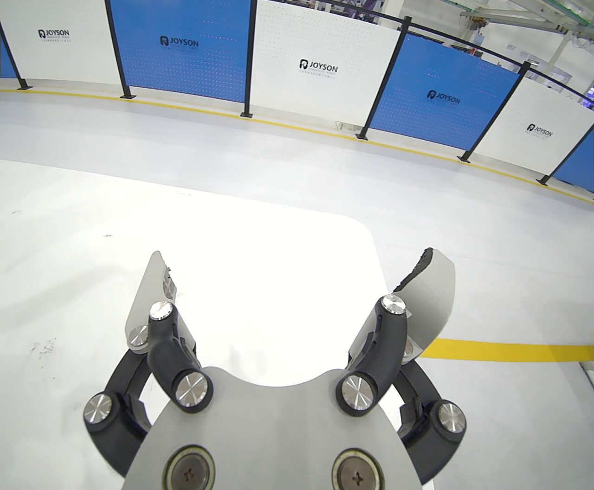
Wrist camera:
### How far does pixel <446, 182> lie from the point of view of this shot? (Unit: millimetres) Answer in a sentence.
The camera sees pixel <446, 182> at a depth of 2213 mm.

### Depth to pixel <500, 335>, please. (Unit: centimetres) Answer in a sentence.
Pixel <500, 335> sits 111.7 cm from the camera.

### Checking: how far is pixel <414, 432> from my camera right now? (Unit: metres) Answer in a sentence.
From where the picture was taken, pixel <414, 432> is about 0.068 m away.

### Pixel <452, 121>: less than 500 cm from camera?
Yes

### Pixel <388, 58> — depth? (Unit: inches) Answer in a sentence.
Pixel <388, 58> has a depth from the camera of 82.6 in.

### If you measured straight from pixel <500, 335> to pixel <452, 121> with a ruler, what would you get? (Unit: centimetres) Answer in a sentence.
The vector from pixel <500, 335> to pixel <452, 121> has a length of 254.5 cm.

